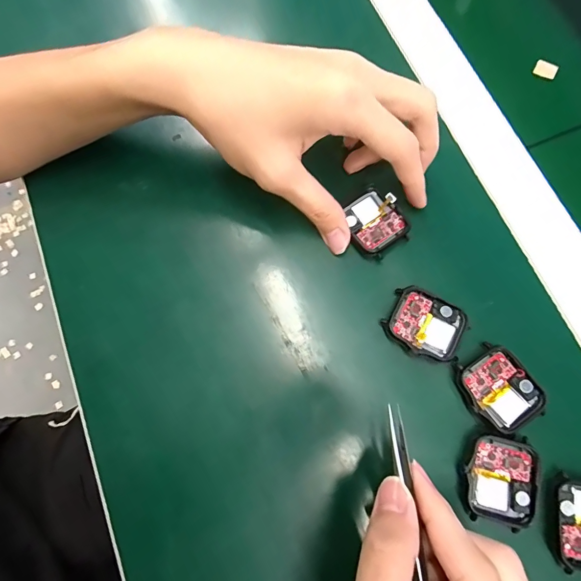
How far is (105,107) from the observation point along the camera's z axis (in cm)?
21.4

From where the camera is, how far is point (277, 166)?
0.211 metres

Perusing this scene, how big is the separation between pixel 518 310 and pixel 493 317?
21 millimetres

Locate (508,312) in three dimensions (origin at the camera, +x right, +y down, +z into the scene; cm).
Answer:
(19.3, 2.0, 33.3)

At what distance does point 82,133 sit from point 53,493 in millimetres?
308

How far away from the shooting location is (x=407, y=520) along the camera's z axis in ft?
0.535

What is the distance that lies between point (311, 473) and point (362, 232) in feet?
0.519

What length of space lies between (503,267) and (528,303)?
38mm

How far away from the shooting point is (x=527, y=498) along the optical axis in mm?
203

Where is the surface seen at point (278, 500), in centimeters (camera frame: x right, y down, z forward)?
(-0.7, 13.2, 23.5)

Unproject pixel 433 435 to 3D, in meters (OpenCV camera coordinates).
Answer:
(0.087, 0.088, 0.229)

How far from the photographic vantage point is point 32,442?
1.147 feet

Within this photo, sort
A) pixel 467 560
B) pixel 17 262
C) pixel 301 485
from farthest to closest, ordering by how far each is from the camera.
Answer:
1. pixel 17 262
2. pixel 301 485
3. pixel 467 560

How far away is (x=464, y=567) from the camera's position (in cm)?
14.8

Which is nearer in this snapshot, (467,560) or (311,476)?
(467,560)

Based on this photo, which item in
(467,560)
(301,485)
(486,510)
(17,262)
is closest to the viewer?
(467,560)

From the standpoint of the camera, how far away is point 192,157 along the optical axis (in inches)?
11.35

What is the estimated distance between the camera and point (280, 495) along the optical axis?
23.7 cm

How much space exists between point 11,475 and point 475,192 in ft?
1.562

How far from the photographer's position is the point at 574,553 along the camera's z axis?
0.197 meters

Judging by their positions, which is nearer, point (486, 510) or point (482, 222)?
point (486, 510)

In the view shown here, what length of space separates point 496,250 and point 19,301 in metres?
1.149

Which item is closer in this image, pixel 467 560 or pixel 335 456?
pixel 467 560
